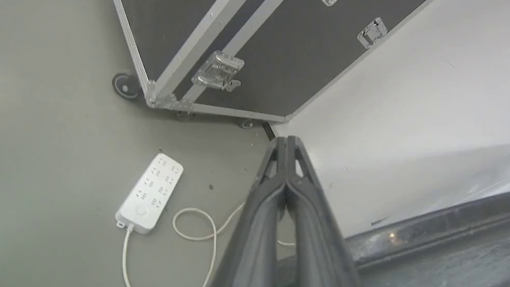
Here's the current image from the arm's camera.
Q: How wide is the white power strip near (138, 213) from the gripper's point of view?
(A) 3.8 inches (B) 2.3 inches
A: (A) 3.8 inches
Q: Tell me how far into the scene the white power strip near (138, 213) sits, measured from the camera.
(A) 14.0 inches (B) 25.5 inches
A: (B) 25.5 inches
